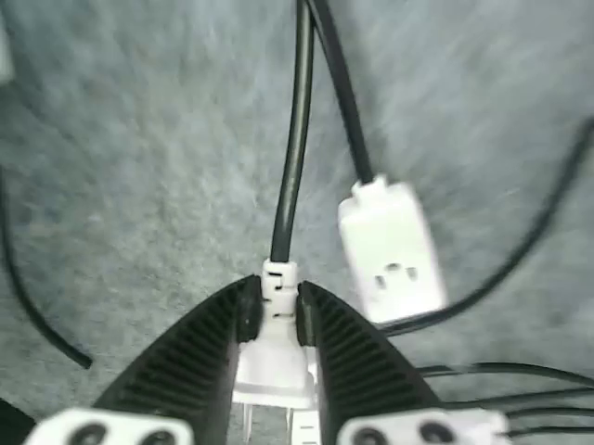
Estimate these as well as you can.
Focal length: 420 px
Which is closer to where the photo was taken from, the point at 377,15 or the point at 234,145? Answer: point at 377,15
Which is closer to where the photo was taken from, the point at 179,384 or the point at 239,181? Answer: point at 179,384
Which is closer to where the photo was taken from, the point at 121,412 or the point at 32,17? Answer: point at 121,412
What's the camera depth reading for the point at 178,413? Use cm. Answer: 7.8
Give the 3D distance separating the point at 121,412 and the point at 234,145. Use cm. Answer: 9.7
